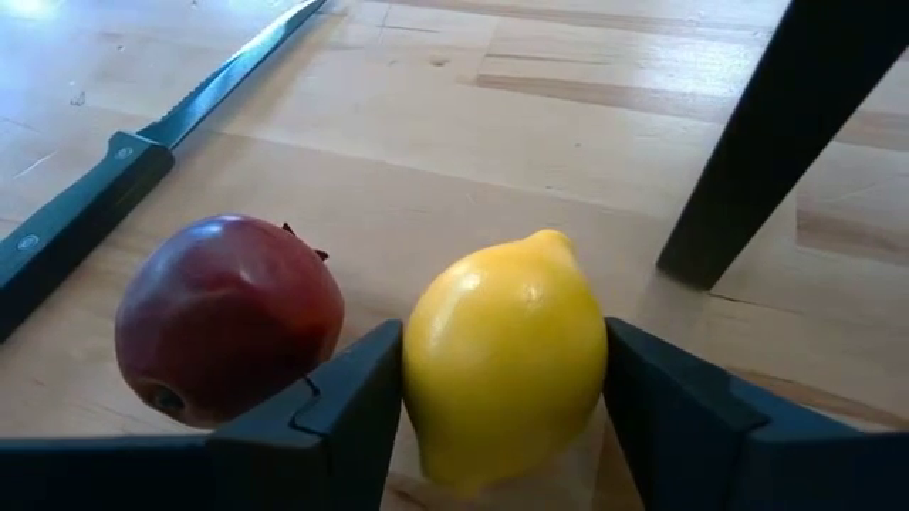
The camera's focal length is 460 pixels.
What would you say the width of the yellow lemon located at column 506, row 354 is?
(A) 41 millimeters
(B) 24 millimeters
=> (A)
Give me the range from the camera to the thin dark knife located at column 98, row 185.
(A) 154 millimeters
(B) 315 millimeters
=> (A)
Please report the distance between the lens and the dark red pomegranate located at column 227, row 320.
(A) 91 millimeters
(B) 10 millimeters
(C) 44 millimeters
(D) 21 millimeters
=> (A)
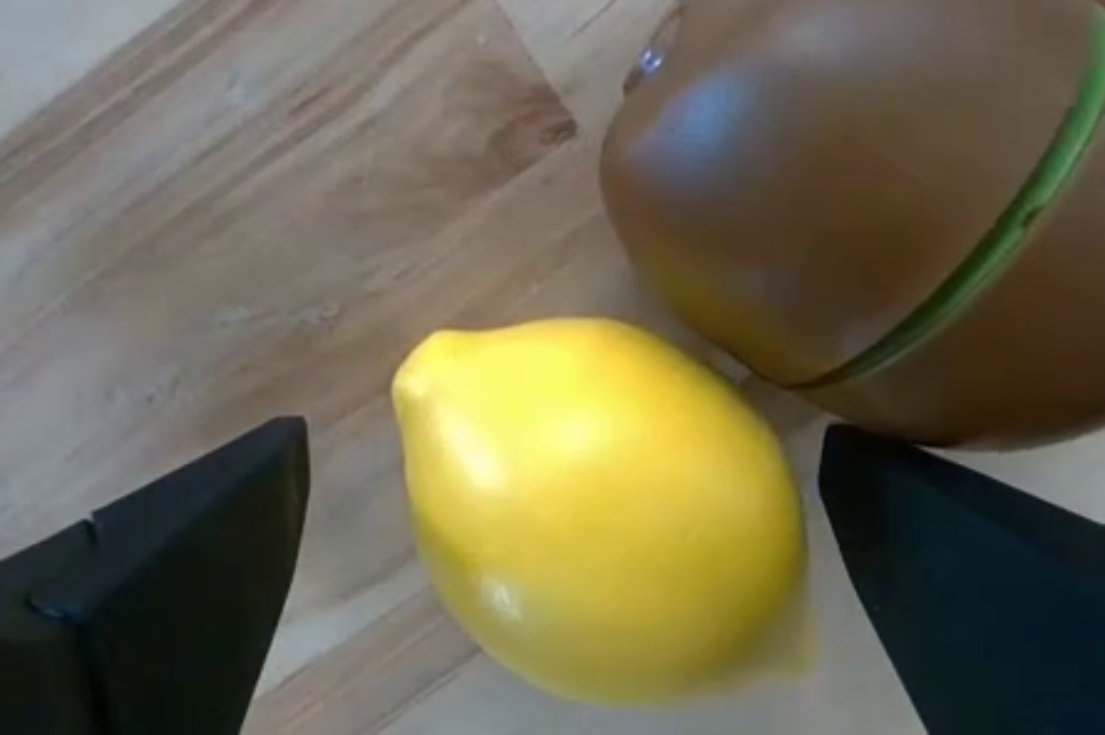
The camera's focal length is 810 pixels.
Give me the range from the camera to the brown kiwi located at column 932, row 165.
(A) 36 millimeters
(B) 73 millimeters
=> (B)
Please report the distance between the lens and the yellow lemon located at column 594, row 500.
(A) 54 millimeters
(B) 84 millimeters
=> (B)
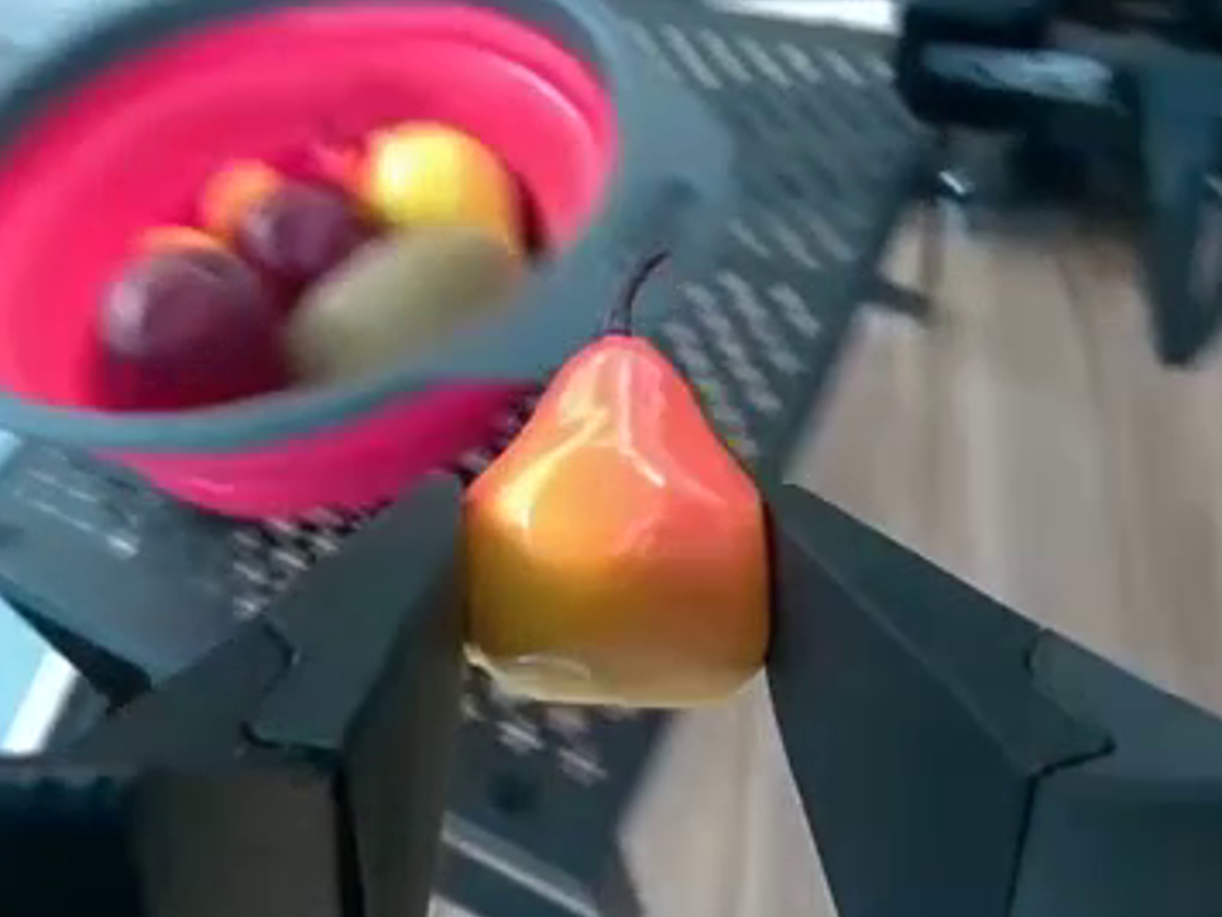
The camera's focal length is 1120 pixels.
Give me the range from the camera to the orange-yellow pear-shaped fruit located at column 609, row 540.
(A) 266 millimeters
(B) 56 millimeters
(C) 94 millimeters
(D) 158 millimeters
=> (C)
